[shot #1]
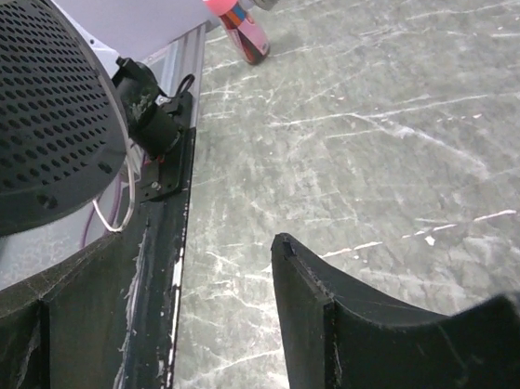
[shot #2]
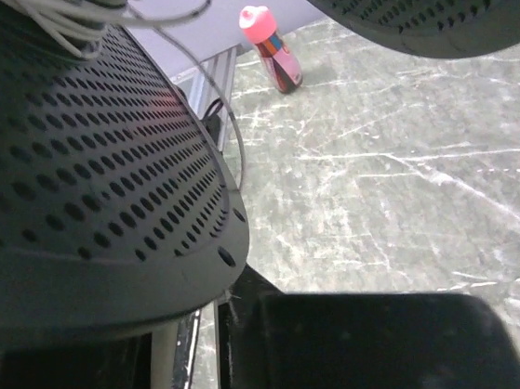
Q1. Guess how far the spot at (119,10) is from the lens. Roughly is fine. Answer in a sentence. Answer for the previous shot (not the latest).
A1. Measured from the camera, the spot at (119,10) is 73 cm away.

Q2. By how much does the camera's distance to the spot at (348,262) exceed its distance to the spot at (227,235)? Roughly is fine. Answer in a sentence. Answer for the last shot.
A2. Compared with the spot at (227,235), the spot at (348,262) is farther from the lens by 30 cm.

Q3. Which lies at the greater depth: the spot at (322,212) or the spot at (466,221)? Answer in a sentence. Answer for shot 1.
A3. Given the spot at (322,212) and the spot at (466,221), the farther one from the lens is the spot at (322,212).

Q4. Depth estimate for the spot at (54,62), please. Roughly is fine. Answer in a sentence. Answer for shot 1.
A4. Measured from the camera, the spot at (54,62) is 12 cm away.

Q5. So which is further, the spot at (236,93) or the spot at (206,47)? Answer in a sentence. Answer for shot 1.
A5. Of the spot at (236,93) and the spot at (206,47), the more remote from the camera is the spot at (206,47).

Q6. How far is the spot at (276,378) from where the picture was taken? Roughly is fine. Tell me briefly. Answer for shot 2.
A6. The depth at the spot at (276,378) is 3 cm.

